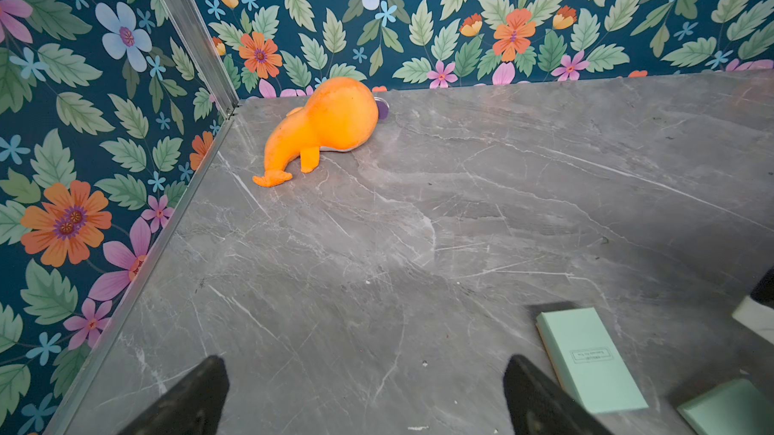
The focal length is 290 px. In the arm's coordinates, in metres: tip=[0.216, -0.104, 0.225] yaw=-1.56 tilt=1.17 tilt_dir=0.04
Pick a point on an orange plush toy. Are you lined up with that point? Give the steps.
Orange plush toy: pixel (334, 123)
Where the gripper would land, going straight down: (389, 431)
Error right in the picture: about -0.064 m
Error up in the picture: about 0.348 m
Picture right, in the arm's axes = (cos(yaw), sin(yaw)) = (cos(-1.56), sin(-1.56)) = (0.011, -1.000)
Picture up, in the arm's axes = (-sin(yaw), cos(yaw)) = (1.000, 0.011)
Move = error right * picture right + error up * picture up = -0.064 * (0.011, -1.000) + 0.348 * (1.000, 0.011) = (0.347, 0.068) m
Target = tip + move = (0.216, -0.104) + (0.347, 0.068) = (0.563, -0.036) m
Distance to move = sqrt(0.347^2 + 0.068^2) = 0.354 m
Lined up (within 0.02 m)? 0.354 >= 0.02, so no
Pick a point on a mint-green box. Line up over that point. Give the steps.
Mint-green box: pixel (595, 378)
Where the gripper would land, going straight down: (389, 431)
Error right in the picture: about 0.180 m
Error up in the picture: about 0.030 m
Picture right, in the arm's axes = (cos(yaw), sin(yaw)) = (cos(-1.56), sin(-1.56)) = (0.011, -1.000)
Picture up, in the arm's axes = (-sin(yaw), cos(yaw)) = (1.000, 0.011)
Move = error right * picture right + error up * picture up = 0.180 * (0.011, -1.000) + 0.030 * (1.000, 0.011) = (0.032, -0.180) m
Target = tip + move = (0.216, -0.104) + (0.032, -0.180) = (0.248, -0.284) m
Distance to move = sqrt(0.032^2 + (-0.180)^2) = 0.183 m
Lined up to begin with (within 0.02 m)? 0.183 >= 0.02, so no
